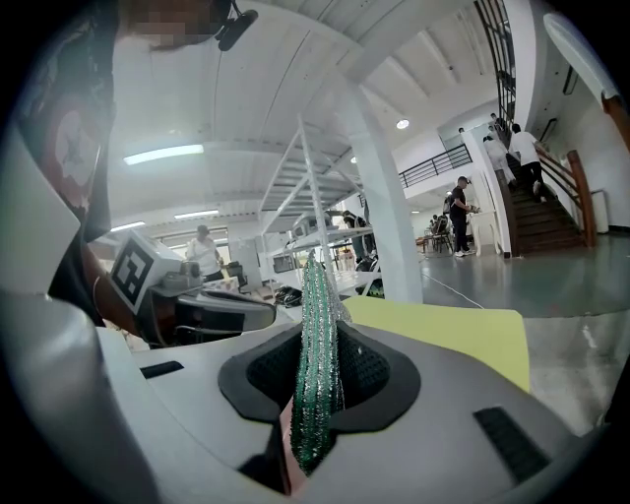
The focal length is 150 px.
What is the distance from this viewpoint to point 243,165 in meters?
2.60

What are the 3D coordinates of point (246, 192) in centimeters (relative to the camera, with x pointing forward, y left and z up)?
(376.3, 211.7, 164.8)

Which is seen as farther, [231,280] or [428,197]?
[428,197]

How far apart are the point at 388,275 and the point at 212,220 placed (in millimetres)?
5888

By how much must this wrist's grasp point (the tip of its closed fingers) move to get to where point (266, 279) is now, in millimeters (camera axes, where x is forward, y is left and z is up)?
(5146, 2046, -997)

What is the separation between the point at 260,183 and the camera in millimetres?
3487

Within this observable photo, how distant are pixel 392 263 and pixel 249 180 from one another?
143.45 inches

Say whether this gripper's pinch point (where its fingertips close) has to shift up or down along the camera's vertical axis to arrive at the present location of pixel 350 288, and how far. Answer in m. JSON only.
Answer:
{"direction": "down", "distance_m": 0.215}

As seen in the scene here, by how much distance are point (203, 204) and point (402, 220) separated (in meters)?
4.65

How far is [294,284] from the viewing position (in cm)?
146.5

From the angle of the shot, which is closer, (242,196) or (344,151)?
(344,151)

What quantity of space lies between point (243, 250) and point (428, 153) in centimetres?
771.2

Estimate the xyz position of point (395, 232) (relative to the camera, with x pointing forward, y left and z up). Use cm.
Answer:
(95.2, -50.4, 12.4)

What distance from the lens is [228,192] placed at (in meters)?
3.48

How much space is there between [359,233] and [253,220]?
5.02m

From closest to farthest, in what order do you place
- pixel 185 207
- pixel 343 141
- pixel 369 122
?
1. pixel 369 122
2. pixel 343 141
3. pixel 185 207

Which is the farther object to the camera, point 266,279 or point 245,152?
point 266,279

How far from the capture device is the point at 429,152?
4.15 meters

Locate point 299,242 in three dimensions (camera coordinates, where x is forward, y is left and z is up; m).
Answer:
(1.220, 0.182, 0.068)

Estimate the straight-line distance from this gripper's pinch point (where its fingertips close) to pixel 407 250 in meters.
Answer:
1.05

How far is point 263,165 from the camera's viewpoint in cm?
279.0

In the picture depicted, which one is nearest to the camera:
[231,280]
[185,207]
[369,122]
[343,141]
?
[369,122]

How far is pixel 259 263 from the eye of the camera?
517.4 cm

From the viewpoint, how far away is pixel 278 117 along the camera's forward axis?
165.1 centimetres

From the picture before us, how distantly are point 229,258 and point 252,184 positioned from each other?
278.7 cm

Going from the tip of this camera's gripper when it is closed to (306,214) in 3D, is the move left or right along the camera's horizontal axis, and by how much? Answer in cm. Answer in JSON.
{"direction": "left", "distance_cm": 12.3}

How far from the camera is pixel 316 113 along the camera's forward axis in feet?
5.29
